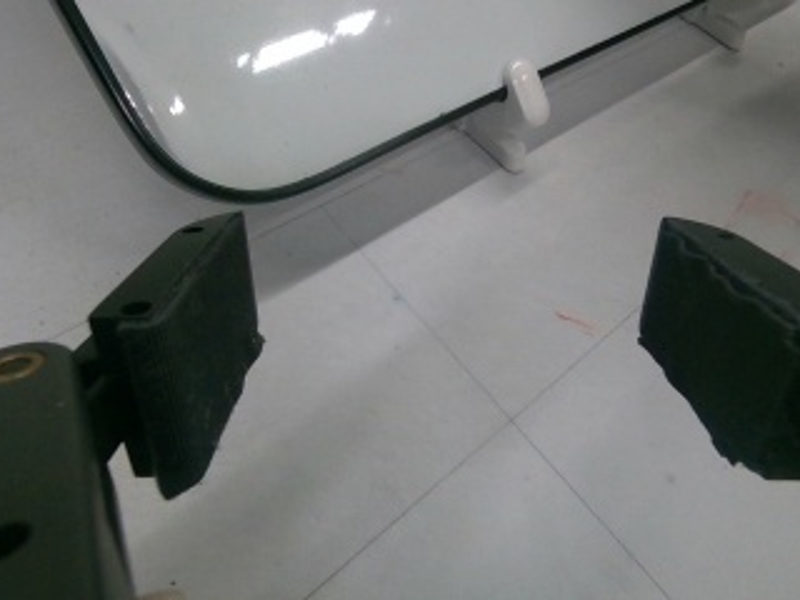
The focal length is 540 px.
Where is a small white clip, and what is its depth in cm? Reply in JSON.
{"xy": [496, 126], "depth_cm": 19.6}
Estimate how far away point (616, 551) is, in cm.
14.0
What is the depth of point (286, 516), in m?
0.131
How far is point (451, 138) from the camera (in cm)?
21.2
